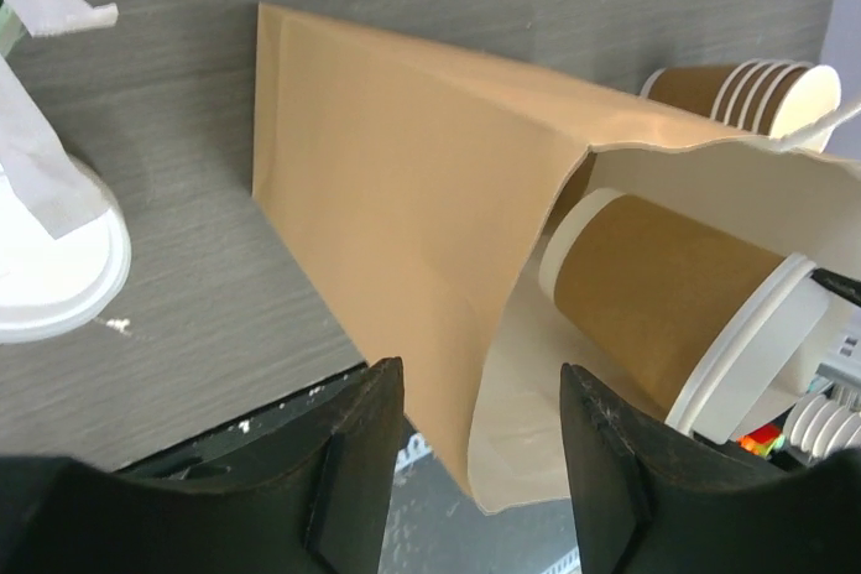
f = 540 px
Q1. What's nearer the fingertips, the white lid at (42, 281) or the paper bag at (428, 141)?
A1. the paper bag

